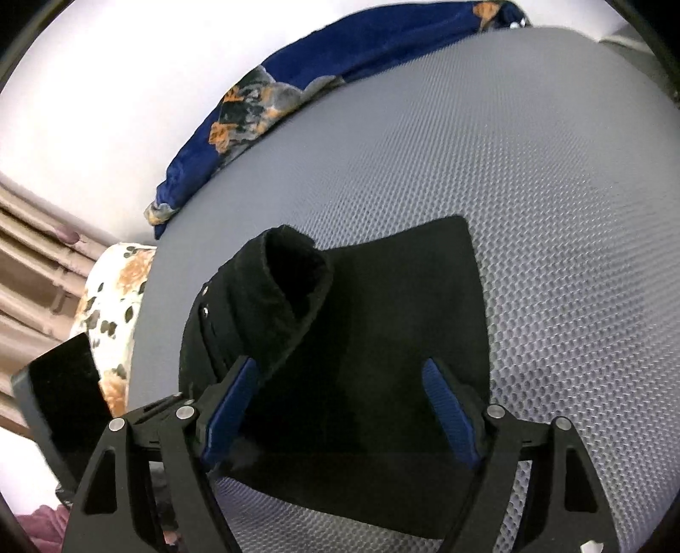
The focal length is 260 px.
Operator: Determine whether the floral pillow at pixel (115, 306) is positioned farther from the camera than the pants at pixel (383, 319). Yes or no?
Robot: Yes.
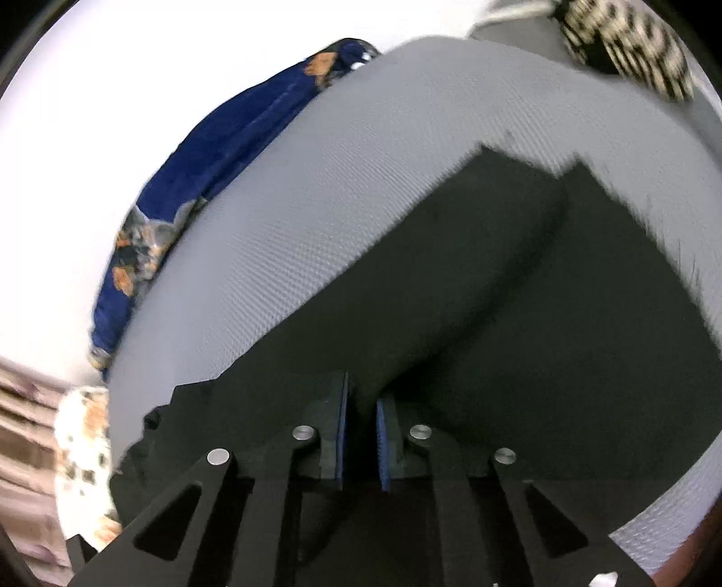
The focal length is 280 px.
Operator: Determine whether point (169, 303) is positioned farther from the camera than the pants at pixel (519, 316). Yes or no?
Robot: Yes.
